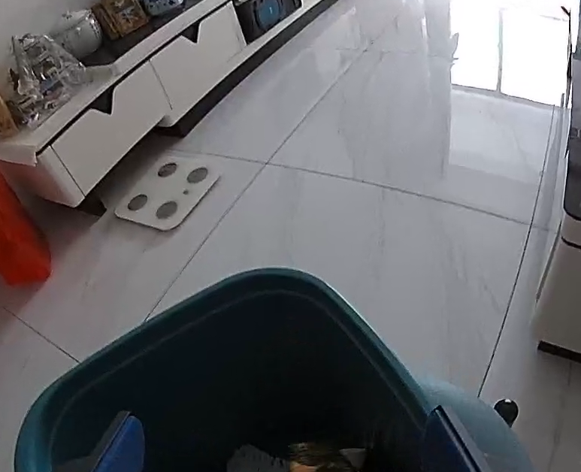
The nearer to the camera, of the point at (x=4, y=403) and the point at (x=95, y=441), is the point at (x=95, y=441).
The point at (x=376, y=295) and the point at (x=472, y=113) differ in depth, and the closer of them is the point at (x=376, y=295).
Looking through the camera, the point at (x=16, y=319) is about 1248 millimeters away.
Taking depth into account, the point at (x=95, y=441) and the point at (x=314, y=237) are 980 millimeters apart.
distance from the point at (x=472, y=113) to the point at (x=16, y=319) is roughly 1628 millimeters
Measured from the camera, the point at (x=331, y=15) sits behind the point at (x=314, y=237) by 1026 millimeters.
